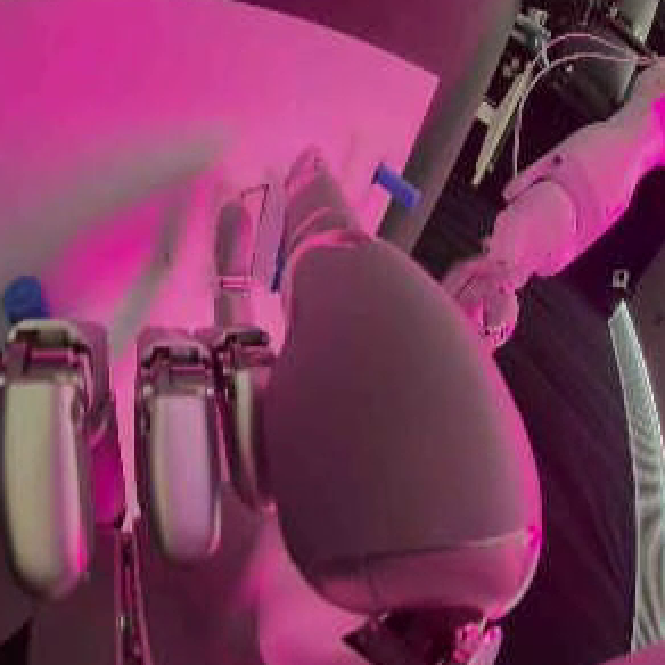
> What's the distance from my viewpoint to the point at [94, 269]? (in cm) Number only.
10
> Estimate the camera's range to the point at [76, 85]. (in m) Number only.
0.06
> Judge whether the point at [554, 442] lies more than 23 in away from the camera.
yes
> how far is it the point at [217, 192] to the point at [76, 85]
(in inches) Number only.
3
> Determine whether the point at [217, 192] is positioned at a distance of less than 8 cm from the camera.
no
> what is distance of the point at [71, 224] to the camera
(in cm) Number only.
8
